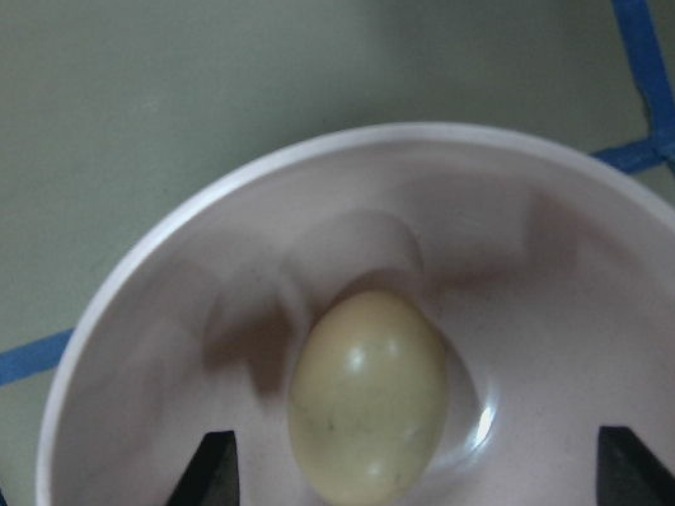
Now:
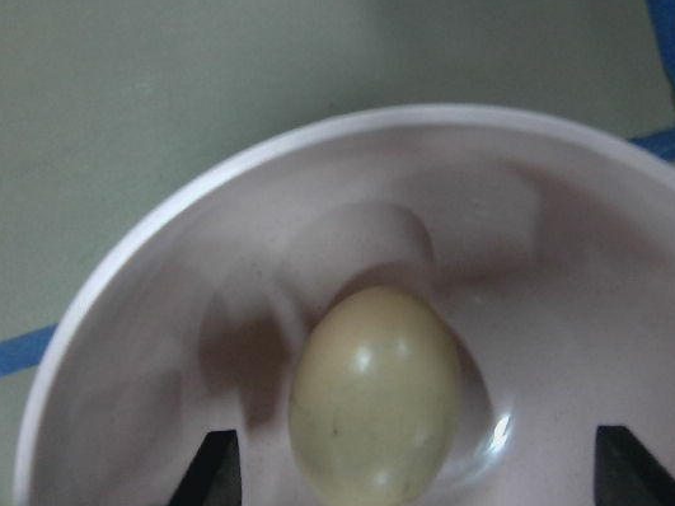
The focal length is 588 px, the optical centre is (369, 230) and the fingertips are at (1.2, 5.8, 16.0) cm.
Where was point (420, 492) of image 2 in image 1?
[411, 483]
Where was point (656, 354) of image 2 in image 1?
[632, 350]
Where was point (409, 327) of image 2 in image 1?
[399, 329]
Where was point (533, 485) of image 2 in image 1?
[518, 475]
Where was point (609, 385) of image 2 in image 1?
[587, 382]
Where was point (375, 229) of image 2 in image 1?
[367, 237]
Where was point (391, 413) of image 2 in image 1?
[383, 409]
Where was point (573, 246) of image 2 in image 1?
[552, 252]
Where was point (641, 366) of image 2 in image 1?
[618, 363]
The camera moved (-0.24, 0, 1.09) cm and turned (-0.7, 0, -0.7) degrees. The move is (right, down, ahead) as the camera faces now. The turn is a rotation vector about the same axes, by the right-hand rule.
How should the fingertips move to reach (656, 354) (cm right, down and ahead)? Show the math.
Same point in image 1: (632, 350)
Lens distortion: small
Without the rotation = (632, 350) rotated by (0.7, 0, 0.7) degrees = (630, 346)
Parallax in x = 630 − 656 = -26 px
Pixels from centre = 630 − 369 = 261 px
Depth = (focal length × move right − pixels from centre × move ahead) ÷ parallax = (588 × (-0.24) − 261 × 1.09) ÷ (-26) = (-141.12 − 284.49) ÷ (-26) = -425.61 ÷ (-26) = 16.4 cm
Right of the camera = (x − centre x) × depth ÷ focal length = (656 − 369) × 16.4 ÷ 588 = 8.0 cm
Down from the camera = (y − centre y) × depth ÷ focal length = (354 − 230) × 16.4 ÷ 588 = 3.5 cm
From the fingertips = (right, down, depth) − fingertips = (8.0, 3.5, 16.4) − (1.2, 5.8, 16.0) = (6.8, -2.3, 0.4) cm
Would the fingertips close on that exact spot? no
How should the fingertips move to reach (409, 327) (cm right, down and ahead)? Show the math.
Same point in image 1: (399, 329)
Lens distortion: small, but the parallax is too slight for a reliable depth
Depth ≈ 14.4 cm
Right of the camera = (x − centre x) × depth ÷ focal length = (409 − 369) × 14.4 ÷ 588 = 1.0 cm
Down from the camera = (y − centre y) × depth ÷ focal length = (327 − 230) × 14.4 ÷ 588 = 2.4 cm
From the fingertips = (right, down, depth) − fingertips = (1.0, 2.4, 14.4) − (1.2, 5.8, 16.0) = (-0.2, -3.4, -1.6) cm
Would the fingertips close on that exact spot? no
